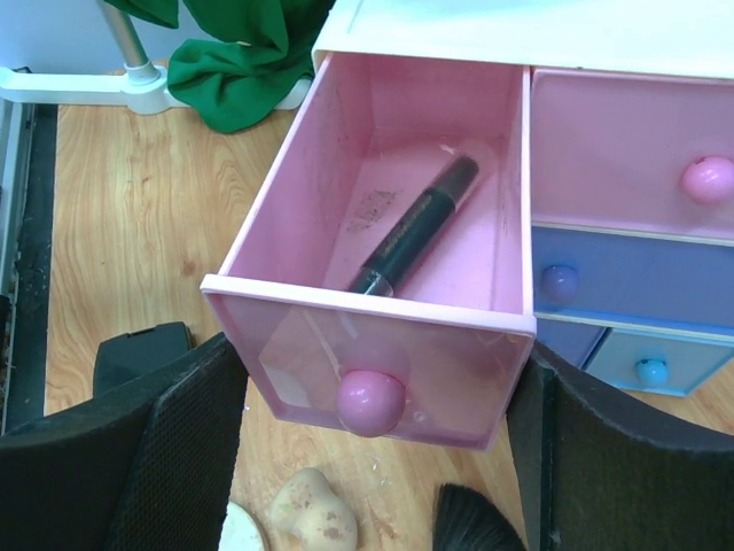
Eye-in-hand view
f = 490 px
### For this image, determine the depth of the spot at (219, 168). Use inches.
Approx. 19.9 inches

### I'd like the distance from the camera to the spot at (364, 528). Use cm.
Approx. 30.3 centimeters

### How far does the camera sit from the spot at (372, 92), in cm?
Approx. 23.9 centimeters

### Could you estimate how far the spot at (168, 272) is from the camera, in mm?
Approx. 432 millimeters

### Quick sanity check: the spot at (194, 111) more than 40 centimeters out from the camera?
Yes

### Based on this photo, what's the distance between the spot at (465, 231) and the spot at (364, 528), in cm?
Approx. 20.4 centimeters

